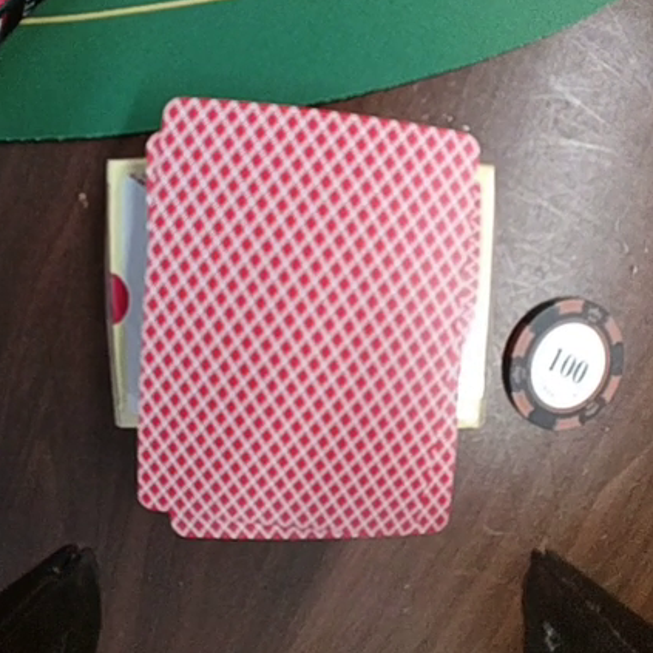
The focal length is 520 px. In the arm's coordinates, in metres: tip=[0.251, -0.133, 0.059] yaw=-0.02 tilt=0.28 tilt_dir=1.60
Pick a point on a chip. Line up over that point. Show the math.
Chip: at (564, 354)
Where the gripper would land: (308, 540)
Offset right in the image ≈ 0.073 m
Offset up in the image ≈ 0.034 m
Image right, in the arm's axes = (cos(yaw), sin(yaw)) = (cos(-0.02), sin(-0.02)) = (1.000, -0.020)
Image up, in the arm's axes = (-sin(yaw), cos(yaw)) = (0.020, 1.000)
Move = offset right × image right + offset up × image up = 0.073 × (1.000, -0.020) + 0.034 × (0.020, 1.000) = (0.074, 0.033) m
Target = tip + move = (0.251, -0.133) + (0.074, 0.033) = (0.325, -0.100) m
Distance to move = √(0.074² + 0.033²) = 0.081 m
Lined up before the move (within 0.02 m)? 0.081 ≥ 0.02, so no
